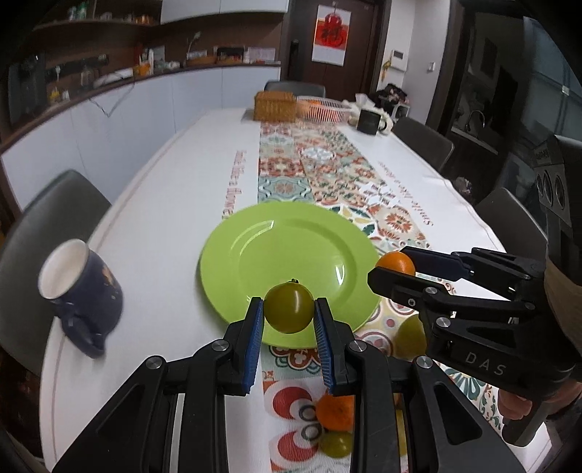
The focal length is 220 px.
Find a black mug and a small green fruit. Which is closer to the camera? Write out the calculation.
Black mug: pixel (368, 120), depth ≈ 72.8 cm
Small green fruit: pixel (289, 307), depth ≈ 11.0 cm
Comparison: 11.0 < 72.8
Closer: small green fruit
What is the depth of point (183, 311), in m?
0.22
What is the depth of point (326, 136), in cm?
66.3
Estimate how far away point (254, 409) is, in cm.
15.9
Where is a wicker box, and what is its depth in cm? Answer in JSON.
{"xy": [275, 106], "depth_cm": 69.0}
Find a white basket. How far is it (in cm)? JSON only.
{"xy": [320, 108], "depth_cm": 74.4}
